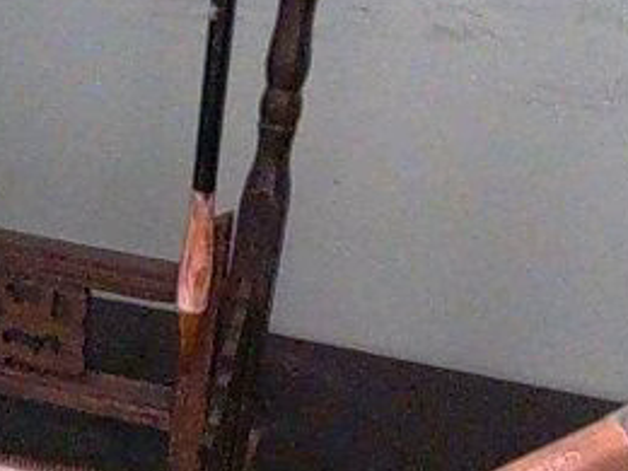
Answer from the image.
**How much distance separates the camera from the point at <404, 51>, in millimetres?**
Looks like 441 mm.

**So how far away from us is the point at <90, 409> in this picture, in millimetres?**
The depth is 314 mm.

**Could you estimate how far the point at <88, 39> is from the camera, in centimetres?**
Depth: 46.2 cm.

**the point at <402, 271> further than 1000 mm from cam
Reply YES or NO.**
NO.

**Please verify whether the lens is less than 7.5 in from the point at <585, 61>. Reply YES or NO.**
NO.

